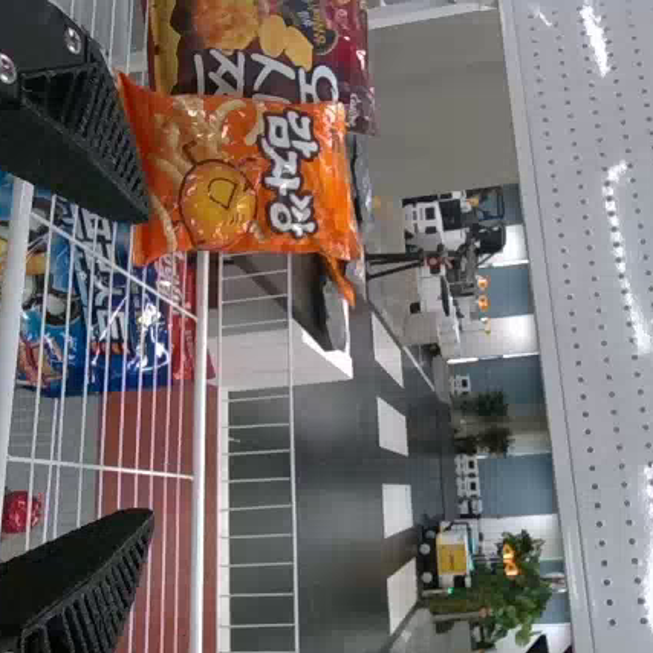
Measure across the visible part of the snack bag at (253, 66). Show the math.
Physical span ≈ 22.0 cm
Opposite edges: (153, 66), (367, 66)
Span in the image = 367 − 153 = 214 px
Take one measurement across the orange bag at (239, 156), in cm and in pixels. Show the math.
Physical span ≈ 13.8 cm
Opposite edges: (238, 99), (243, 251)
Span in the image = √((243 − 238)² + (251 − 99)²) = 152 px
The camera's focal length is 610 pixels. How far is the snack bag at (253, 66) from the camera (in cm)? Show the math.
Depth = focal length × physical span ÷ span in the image = 610 × 22.0 ÷ 214 = 62.7 cm
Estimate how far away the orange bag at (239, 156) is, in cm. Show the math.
Depth = focal length × physical span ÷ span in the image = 610 × 13.8 ÷ 152 = 55.4 cm
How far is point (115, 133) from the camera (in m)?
0.129
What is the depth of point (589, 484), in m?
0.529
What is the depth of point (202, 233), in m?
0.541
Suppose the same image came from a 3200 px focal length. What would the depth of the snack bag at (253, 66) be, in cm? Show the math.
Depth = focal length × physical span ÷ span in the image = 3200 × 22.0 ÷ 214 = 329.0 cm
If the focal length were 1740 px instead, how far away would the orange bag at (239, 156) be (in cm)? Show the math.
Depth = focal length × physical span ÷ span in the image = 1740 × 13.8 ÷ 152 = 158.0 cm
